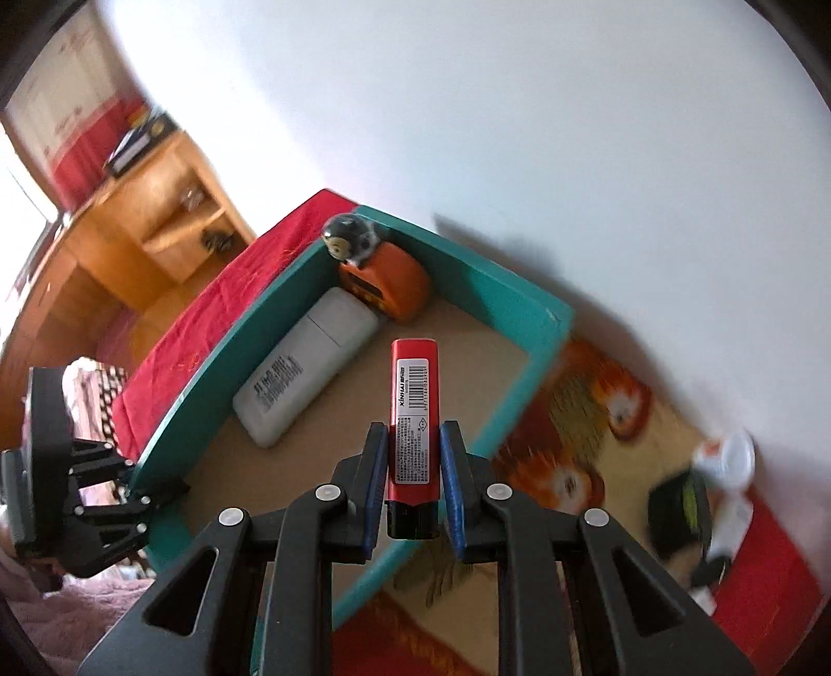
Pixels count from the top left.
x, y, z in cm of the red lighter relative to the camera (x right, y down, z forward)?
Answer:
(0.0, 2.3, 11.2)
